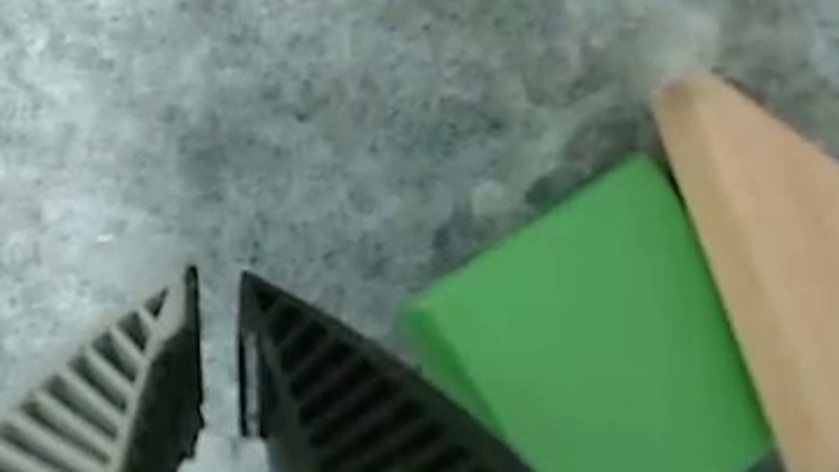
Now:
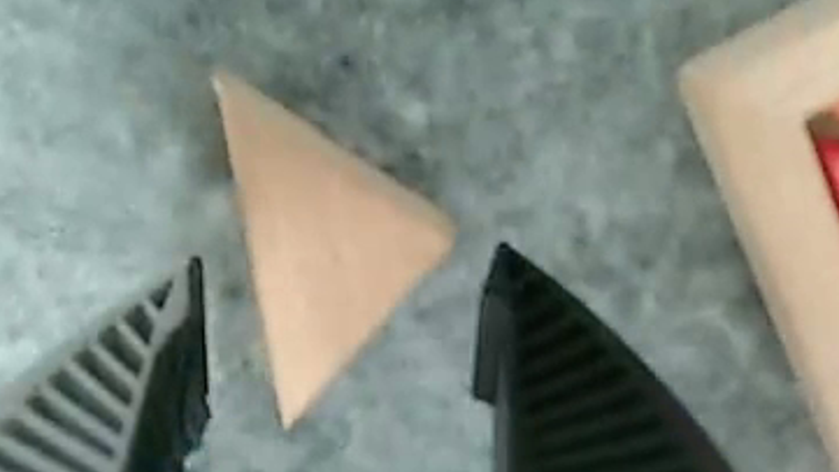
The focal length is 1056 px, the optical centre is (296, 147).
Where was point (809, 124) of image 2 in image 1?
out of view
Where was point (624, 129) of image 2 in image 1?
out of view
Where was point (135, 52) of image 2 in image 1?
out of view
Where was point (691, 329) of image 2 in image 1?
out of view
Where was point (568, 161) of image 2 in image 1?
out of view
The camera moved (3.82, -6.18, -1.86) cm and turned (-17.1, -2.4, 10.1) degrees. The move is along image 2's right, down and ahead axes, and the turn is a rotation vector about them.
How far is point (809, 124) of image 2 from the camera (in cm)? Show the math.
Match in image 1: out of view, so can't triangulate
Estimated depth ≈ 11.8 cm
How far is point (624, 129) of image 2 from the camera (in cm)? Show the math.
Match in image 1: out of view, so can't triangulate
Estimated depth ≈ 12.5 cm
